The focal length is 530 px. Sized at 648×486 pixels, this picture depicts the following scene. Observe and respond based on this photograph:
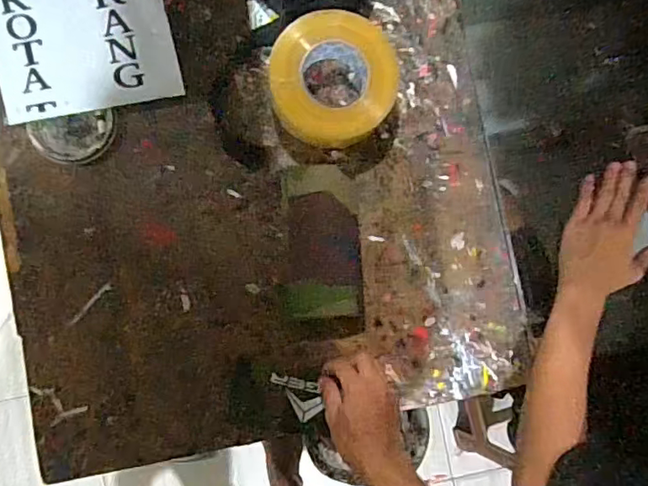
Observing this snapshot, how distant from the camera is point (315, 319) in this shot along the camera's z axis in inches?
25.56

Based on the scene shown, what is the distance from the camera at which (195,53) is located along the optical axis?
0.641m

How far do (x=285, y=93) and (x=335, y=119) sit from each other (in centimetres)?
6.6

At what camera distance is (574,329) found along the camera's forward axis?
0.627 m

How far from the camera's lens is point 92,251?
0.631 meters

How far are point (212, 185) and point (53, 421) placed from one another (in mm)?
329

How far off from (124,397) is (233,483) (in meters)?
0.716

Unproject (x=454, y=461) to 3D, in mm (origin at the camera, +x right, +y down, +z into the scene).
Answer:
(308, 514, 1260)

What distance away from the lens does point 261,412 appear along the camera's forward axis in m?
0.641

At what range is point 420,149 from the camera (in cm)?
68.0

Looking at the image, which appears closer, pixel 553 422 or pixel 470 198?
pixel 553 422

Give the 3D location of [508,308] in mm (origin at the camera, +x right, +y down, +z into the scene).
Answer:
(234, 83, 678)

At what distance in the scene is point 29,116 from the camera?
620 millimetres

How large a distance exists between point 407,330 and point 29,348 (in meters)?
0.445

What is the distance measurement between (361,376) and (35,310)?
38.1 cm

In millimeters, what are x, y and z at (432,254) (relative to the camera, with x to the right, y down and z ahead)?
(137, 14, 673)

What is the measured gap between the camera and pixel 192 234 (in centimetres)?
64.5

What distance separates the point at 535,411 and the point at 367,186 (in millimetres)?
328

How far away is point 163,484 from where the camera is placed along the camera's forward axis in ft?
4.011

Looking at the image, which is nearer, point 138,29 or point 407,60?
point 138,29

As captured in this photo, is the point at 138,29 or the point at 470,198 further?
the point at 470,198
